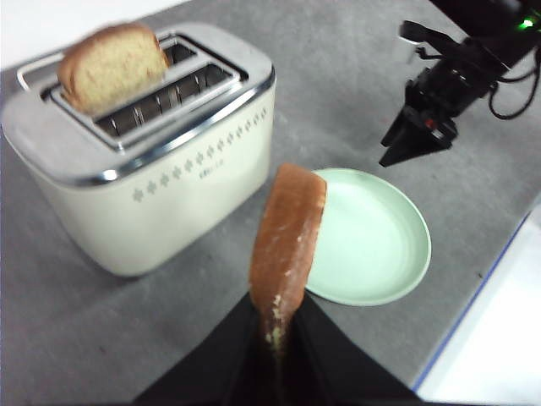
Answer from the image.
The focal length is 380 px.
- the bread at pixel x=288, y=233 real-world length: 5 cm
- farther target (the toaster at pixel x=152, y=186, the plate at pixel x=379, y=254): the plate
